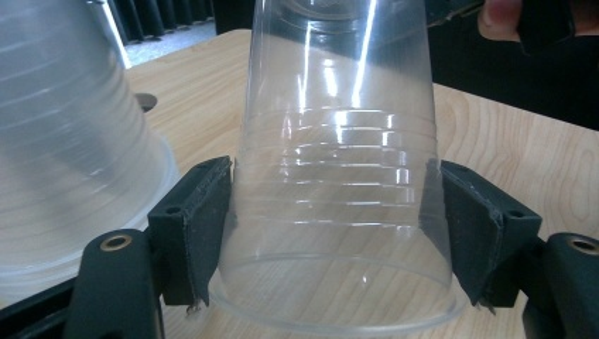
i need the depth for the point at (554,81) 89cm
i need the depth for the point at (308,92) 9cm
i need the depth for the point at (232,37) 47cm
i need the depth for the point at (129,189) 9cm
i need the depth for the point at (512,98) 99cm
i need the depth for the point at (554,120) 31cm
